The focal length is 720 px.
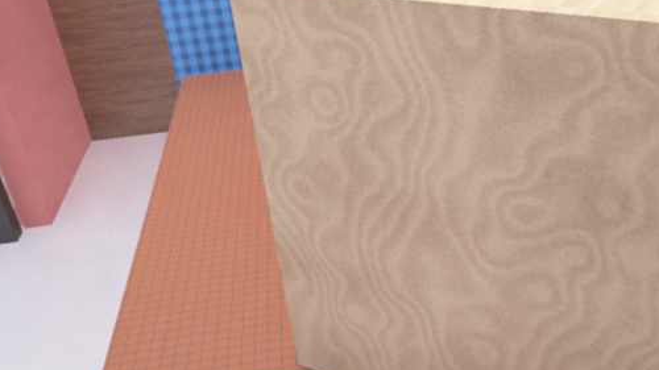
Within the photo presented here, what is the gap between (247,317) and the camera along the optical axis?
2.098 feet

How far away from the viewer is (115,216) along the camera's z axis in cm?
267.4

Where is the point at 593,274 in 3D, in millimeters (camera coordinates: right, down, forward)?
(143, 48, 381)

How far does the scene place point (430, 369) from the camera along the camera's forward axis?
0.495 m

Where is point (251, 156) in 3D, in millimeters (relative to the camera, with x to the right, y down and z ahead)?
(-97, -36, 905)

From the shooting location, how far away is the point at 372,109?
0.413 metres

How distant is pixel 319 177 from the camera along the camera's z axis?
46.4 cm

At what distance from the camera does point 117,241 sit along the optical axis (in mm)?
2527

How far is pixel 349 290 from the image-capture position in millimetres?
502

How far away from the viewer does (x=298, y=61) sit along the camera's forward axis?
1.400 ft

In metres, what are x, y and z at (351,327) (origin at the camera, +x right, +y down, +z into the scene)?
(0.016, 0.103, 0.521)

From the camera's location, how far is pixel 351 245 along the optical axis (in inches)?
18.85
